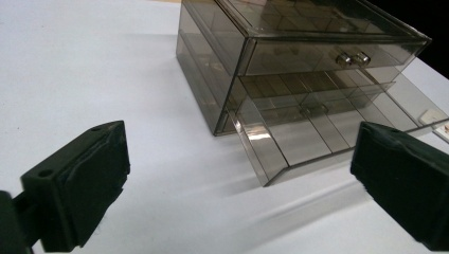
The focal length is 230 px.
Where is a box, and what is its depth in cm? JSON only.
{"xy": [275, 48], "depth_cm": 16.4}
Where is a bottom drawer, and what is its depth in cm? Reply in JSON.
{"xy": [318, 131], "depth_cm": 26.4}
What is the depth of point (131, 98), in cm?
22.6
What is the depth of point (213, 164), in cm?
20.1
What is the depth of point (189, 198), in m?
0.177
